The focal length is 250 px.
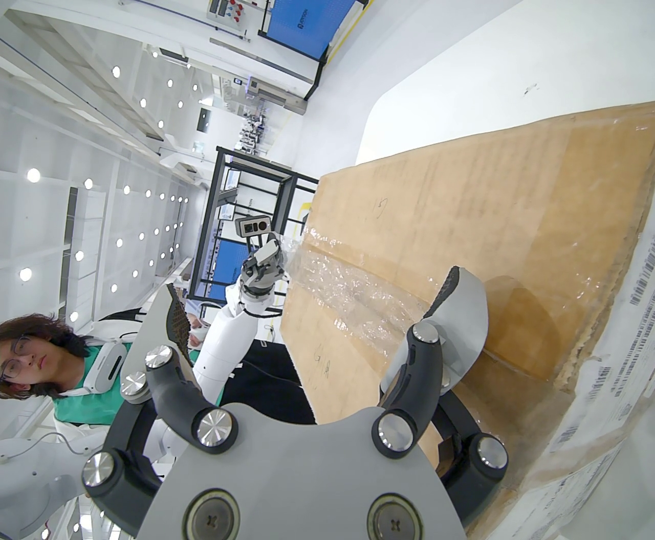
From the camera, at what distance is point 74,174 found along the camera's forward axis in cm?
338.8

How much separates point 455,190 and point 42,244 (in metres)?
4.72

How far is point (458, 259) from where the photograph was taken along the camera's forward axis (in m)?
0.12

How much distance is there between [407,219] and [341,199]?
0.12 m

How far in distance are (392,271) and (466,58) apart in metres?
0.38

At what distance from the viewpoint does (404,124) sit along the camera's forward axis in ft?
1.43

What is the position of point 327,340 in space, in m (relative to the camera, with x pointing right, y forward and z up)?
(0.014, 0.239, -0.069)

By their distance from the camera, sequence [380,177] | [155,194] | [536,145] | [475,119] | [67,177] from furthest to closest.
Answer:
[155,194], [67,177], [475,119], [380,177], [536,145]

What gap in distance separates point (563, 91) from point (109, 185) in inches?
216.28

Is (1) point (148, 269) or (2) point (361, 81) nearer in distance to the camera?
(2) point (361, 81)

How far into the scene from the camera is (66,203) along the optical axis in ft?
11.01

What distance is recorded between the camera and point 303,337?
289mm

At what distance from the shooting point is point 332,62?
3491 millimetres

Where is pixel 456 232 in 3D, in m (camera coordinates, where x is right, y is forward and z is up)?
(0.075, 0.125, 0.019)

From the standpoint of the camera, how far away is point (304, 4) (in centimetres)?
282.2

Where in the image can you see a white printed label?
(614, 388)

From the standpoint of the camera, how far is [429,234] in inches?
5.56

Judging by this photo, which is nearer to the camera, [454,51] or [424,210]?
[424,210]
